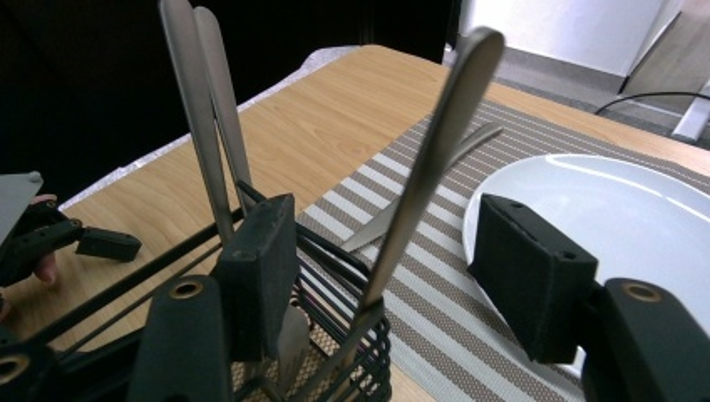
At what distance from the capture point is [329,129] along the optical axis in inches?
15.98

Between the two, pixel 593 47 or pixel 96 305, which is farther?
pixel 593 47

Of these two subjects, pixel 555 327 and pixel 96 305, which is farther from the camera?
pixel 96 305

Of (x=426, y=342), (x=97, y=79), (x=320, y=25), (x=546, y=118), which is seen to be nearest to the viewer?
(x=426, y=342)

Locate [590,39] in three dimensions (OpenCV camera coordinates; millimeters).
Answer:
(946, -646, 1448)

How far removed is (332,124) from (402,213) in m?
0.333

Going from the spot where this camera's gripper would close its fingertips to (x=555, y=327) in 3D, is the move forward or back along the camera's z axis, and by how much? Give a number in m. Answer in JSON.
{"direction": "back", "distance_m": 0.039}

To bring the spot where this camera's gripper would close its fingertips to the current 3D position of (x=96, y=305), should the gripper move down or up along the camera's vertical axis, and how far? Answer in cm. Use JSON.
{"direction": "down", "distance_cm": 3.2}

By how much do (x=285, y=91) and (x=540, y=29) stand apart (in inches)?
59.95

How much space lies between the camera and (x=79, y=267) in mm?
302

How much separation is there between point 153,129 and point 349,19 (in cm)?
85.1

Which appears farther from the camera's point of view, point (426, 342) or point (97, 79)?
point (97, 79)

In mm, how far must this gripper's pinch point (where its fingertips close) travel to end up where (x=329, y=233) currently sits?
193

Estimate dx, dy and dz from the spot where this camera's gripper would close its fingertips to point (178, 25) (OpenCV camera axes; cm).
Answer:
(-7.0, -6.7, 1.4)

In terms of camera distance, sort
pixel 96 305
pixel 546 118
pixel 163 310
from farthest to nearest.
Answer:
pixel 546 118, pixel 96 305, pixel 163 310

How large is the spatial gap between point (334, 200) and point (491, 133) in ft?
0.579

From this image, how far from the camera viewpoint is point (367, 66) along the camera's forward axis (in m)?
0.504

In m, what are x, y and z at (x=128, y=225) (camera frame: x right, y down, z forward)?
(-0.205, 0.023, 0.328)

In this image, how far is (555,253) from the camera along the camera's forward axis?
2.79 inches

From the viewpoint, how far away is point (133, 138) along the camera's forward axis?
1.135 metres

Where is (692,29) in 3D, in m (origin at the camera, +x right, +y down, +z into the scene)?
(1.664, -0.842, 1.788)

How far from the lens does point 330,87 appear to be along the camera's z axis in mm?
471

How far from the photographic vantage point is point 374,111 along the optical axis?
42.4 centimetres

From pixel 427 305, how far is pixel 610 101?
1644 mm

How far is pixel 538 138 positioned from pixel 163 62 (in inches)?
43.35

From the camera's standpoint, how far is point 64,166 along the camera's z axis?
1039 millimetres

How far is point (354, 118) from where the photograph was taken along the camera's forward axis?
41.8 cm
